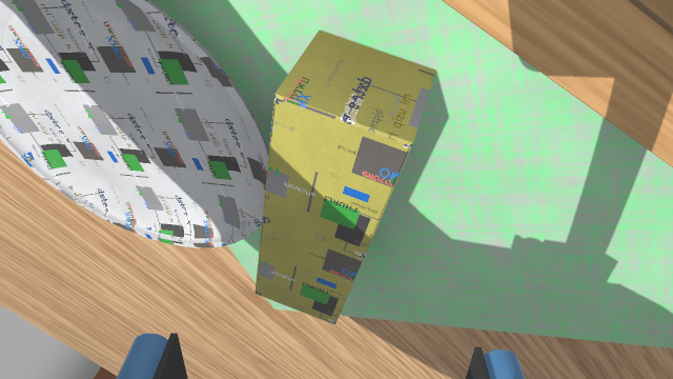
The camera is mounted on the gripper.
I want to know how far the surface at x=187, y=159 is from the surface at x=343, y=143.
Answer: 13 cm
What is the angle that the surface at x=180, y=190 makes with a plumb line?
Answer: 90 degrees
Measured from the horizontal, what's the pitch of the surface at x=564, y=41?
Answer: 0 degrees
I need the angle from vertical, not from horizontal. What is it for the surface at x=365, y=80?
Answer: 0 degrees
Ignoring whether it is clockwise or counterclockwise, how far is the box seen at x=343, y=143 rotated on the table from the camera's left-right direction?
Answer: 79 degrees
